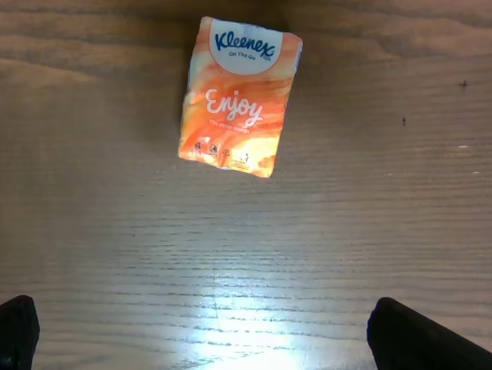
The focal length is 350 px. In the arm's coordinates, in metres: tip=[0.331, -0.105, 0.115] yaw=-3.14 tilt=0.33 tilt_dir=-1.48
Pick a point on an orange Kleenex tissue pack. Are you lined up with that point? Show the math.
Orange Kleenex tissue pack: at (246, 55)
Going straight down, the gripper lands at: (205, 223)
Gap right in the image ≈ 0.019 m
Gap up in the image ≈ 0.092 m
Image right, in the arm's axes = (cos(yaw), sin(yaw)) = (cos(-3.14), sin(-3.14)) = (-1.000, -0.002)
Image up, in the arm's axes = (-sin(yaw), cos(yaw)) = (0.002, -1.000)
Move = gap right × image right + gap up × image up = 0.019 × (-1.000, -0.002) + 0.092 × (0.002, -1.000) = (-0.019, -0.092) m
Goal = tip + move = (0.331, -0.105) + (-0.019, -0.092) = (0.312, -0.197) m
Distance to move = √((-0.019)² + (-0.092)²) = 0.094 m
Lined up (within 0.02 m)? 0.094 ≥ 0.02, so no
